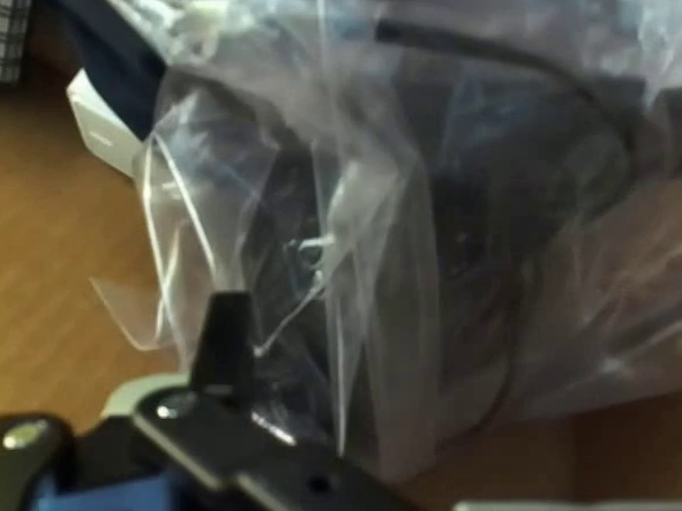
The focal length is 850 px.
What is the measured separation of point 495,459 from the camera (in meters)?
0.25

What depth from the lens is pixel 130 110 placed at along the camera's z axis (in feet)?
0.73

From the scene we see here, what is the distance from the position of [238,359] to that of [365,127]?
70 mm

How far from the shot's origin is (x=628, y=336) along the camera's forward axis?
217 mm

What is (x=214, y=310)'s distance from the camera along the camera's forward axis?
0.15 meters

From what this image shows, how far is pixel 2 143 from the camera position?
0.26 m

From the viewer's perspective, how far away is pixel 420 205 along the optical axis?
0.605 ft

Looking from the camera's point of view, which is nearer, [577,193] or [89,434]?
[89,434]

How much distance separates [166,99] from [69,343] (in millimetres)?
74

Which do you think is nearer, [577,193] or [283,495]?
[283,495]

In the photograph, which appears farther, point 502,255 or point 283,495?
point 502,255

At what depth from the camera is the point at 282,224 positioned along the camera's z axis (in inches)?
7.66

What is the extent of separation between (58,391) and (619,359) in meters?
0.14

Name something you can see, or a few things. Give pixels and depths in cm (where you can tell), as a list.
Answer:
- spiral notebook [5, 1]: 24.3 cm
- clear plastic bag [568, 232]

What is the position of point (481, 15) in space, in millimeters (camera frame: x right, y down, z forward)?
(30, -51, 181)

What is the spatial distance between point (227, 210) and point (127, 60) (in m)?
0.05

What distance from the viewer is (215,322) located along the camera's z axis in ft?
0.47

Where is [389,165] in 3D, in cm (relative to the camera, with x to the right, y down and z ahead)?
(1.0, -1.9, 18.2)
